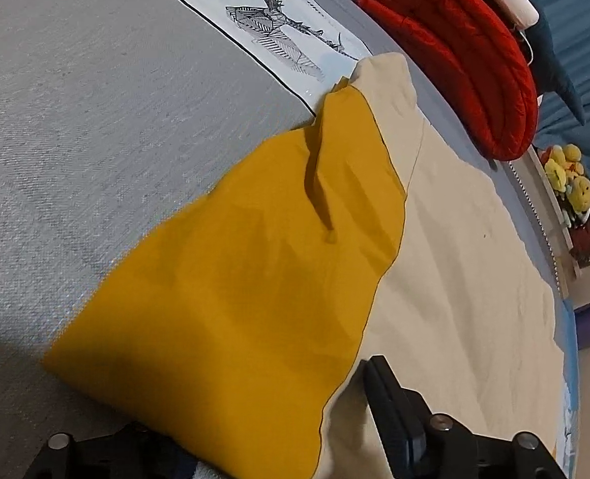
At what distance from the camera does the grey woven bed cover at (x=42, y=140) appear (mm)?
The depth is 112 millimeters.
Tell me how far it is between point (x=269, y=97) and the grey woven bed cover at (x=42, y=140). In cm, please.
The distance is about 16.5 centimeters.
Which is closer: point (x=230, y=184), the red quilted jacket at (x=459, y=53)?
It's point (x=230, y=184).
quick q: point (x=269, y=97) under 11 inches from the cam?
yep
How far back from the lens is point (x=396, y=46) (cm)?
I'd estimate 59.1 centimeters.
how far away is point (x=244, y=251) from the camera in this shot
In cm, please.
12.0 centimeters, roughly.
